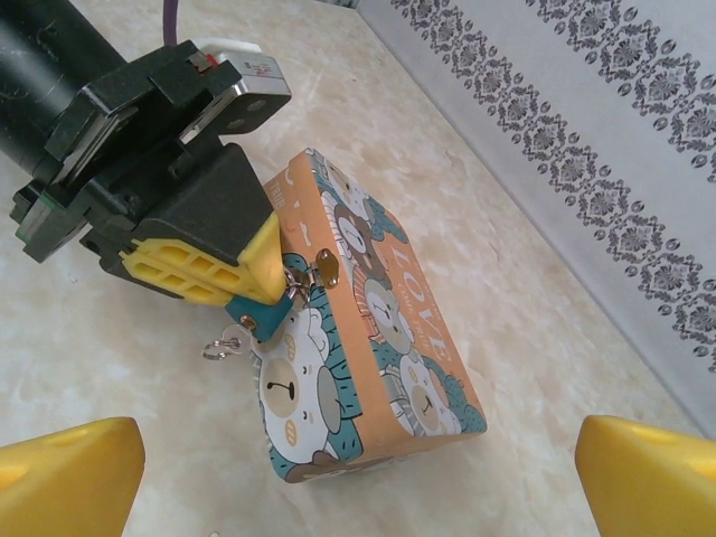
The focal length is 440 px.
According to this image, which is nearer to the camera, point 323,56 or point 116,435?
point 116,435

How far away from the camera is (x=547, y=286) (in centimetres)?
52.4

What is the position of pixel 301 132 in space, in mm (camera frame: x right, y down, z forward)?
(-61, -152, 476)

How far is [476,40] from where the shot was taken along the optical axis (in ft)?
2.135

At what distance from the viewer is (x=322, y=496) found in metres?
0.270

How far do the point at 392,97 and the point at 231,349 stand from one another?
53.0 centimetres

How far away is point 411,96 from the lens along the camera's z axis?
65.7 cm

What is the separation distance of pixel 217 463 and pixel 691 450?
0.788ft

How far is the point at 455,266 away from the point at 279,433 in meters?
0.294

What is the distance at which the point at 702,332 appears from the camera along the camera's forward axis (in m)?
0.514

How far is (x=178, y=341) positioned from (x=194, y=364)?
0.018 m

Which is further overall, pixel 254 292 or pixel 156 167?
pixel 254 292

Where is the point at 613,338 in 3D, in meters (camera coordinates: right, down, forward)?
(0.307, 0.079, 0.526)

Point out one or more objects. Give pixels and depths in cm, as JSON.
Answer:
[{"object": "tiny teal-blue padlock", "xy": [266, 321], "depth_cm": 19.9}, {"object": "tiny silvery metal key", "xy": [220, 348], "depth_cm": 18.9}]

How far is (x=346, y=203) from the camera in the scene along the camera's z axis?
0.265 m

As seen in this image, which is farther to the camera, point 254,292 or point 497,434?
point 497,434

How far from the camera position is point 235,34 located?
53.3 centimetres

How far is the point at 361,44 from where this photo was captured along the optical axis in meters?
0.685
